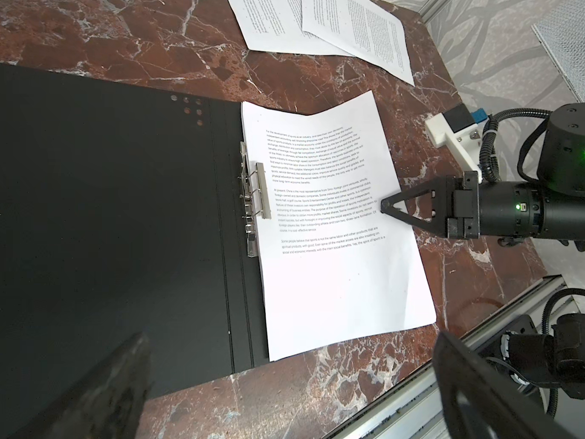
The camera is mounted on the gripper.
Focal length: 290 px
<question>Is the clip seen at (253, 204) beyond where the jaws end up after a 10 cm advance along their pointing direction?
(1) No
(2) Yes</question>
<answer>2</answer>
<question>By how much, and which way, is the clip seen at (253, 204) off to the side of the gripper?
(1) left: 4.2 cm
(2) right: 4.2 cm</question>
<answer>1</answer>
<question>Left or right of the gripper: the open folder seen at (83, 196)?
(1) left
(2) right</question>
<answer>1</answer>
<question>How far would the fingers have to move in a straight line to touch the top sheet seen at (326, 196)?
(1) 32.6 cm
(2) 23.0 cm</question>
<answer>1</answer>
